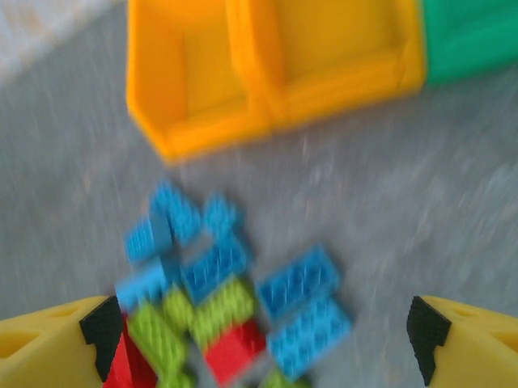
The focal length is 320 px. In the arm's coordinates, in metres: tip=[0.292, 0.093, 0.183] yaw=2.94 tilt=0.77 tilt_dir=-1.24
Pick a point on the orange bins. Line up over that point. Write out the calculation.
Orange bins: pixel (267, 65)
Spot straight below the gripper: (362, 274)
Offset right in the image ≈ -0.054 m
Offset up in the image ≈ 0.166 m
Image right, in the arm's axes = (cos(yaw), sin(yaw)) = (cos(2.94), sin(2.94)) = (-0.980, 0.200)
Image up, in the arm's axes = (-sin(yaw), cos(yaw)) = (-0.200, -0.980)
Move = offset right × image right + offset up × image up = -0.054 × (-0.980, 0.200) + 0.166 × (-0.200, -0.980) = (0.020, -0.173) m
New position = tip + move = (0.292, 0.093) + (0.020, -0.173) = (0.312, -0.080) m
Distance to move = √(0.020² + (-0.173)²) = 0.174 m
Lined up before the move (within 0.02 m)? 0.174 ≥ 0.02, so no
